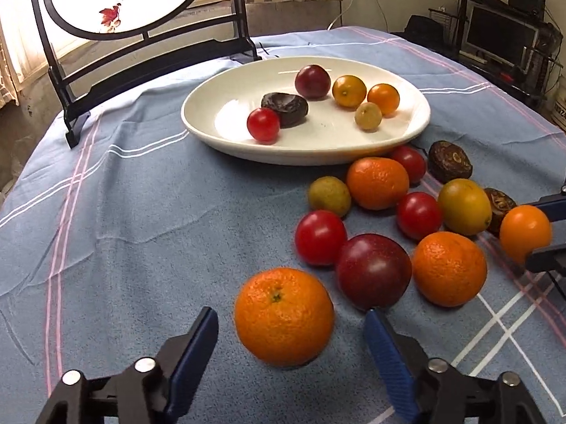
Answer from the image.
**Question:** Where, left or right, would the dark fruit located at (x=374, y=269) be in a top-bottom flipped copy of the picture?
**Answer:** Right.

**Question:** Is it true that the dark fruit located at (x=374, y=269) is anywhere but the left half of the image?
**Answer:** Yes.

